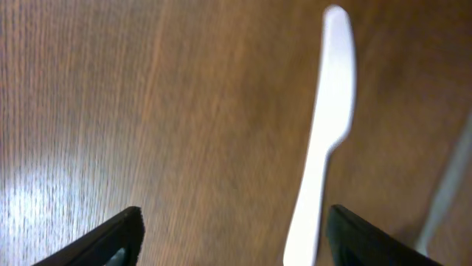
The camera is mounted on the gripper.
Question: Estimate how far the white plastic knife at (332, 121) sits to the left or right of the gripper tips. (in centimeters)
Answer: right 6.1

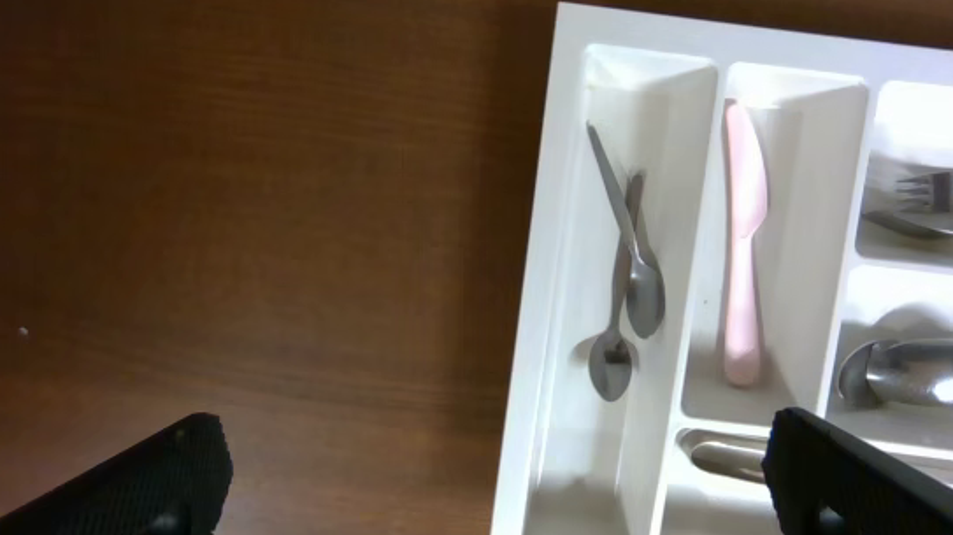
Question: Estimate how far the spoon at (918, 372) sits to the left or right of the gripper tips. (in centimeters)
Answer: right 25.7

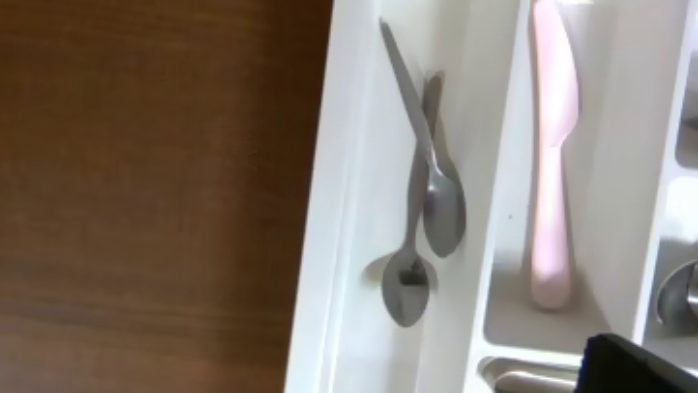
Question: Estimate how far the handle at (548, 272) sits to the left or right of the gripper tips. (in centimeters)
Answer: right 15.0

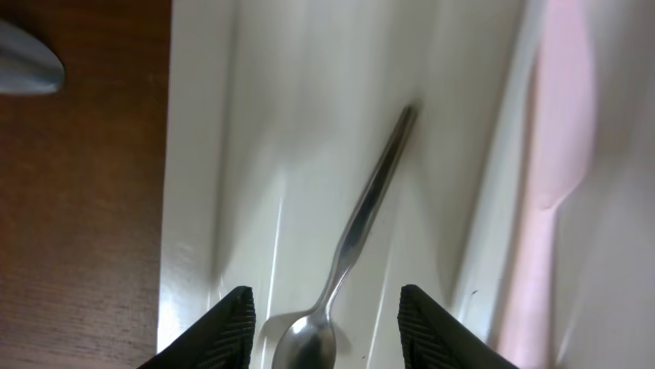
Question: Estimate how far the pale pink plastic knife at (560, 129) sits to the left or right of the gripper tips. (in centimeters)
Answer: right 8.9

